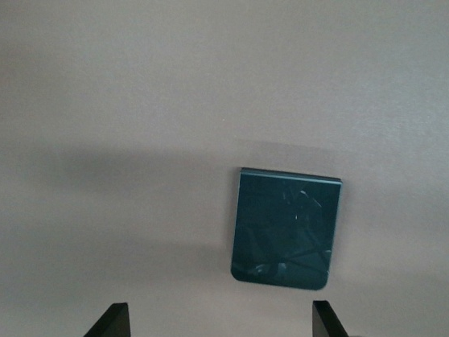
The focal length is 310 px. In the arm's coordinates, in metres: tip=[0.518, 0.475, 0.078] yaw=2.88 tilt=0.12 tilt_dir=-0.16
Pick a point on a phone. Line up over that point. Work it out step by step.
Phone: pixel (284, 228)
Spot straight below the gripper: (236, 265)
Offset right in the picture ≈ 0.035 m
Offset up in the picture ≈ 0.028 m
Picture right, in the arm's axes = (cos(yaw), sin(yaw)) = (cos(2.88), sin(2.88)) = (-0.966, 0.259)
Picture up, in the arm's axes = (-sin(yaw), cos(yaw)) = (-0.259, -0.966)
Move = offset right * picture right + offset up * picture up = 0.035 * (-0.966, 0.259) + 0.028 * (-0.259, -0.966) = (-0.041, -0.018) m
Target = tip + move = (0.518, 0.475) + (-0.041, -0.018) = (0.477, 0.457) m
Length of the move = sqrt((-0.041)^2 + (-0.018)^2) = 0.045 m
Lined up to begin with (within 0.02 m)? 0.045 >= 0.02, so no
